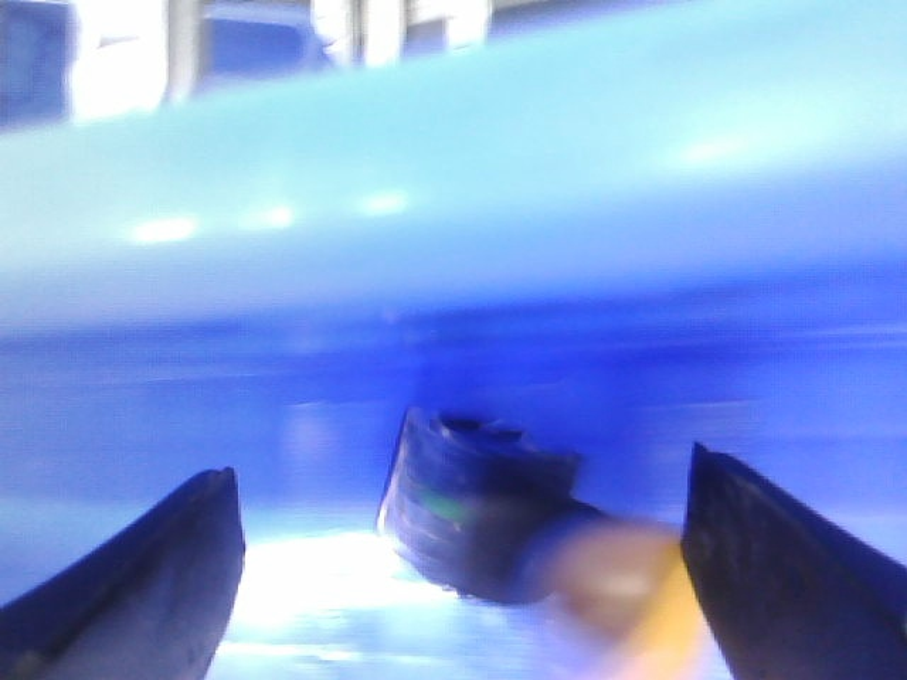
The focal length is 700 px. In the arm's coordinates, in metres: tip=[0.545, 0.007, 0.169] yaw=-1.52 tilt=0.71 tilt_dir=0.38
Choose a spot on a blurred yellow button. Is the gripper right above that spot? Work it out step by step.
Blurred yellow button: at (663, 624)
Where the gripper would land: (526, 523)
Gap right in the image ≈ 0.028 m
Gap up in the image ≈ -0.021 m
Image right, in the arm's axes = (cos(yaw), sin(yaw)) = (cos(-1.52), sin(-1.52)) = (0.051, -0.999)
Image up, in the arm's axes = (-sin(yaw), cos(yaw)) = (0.999, 0.051)
Move = gap right * image right + gap up * image up = 0.028 * (0.051, -0.999) + (-0.021) * (0.999, 0.051) = (-0.020, -0.029) m
New position = tip + move = (0.545, 0.007) + (-0.020, -0.029) = (0.525, -0.022) m
Length of the move = sqrt((-0.020)^2 + (-0.029)^2) = 0.035 m
Lined up (within 0.02 m)? 0.035 >= 0.02, so no
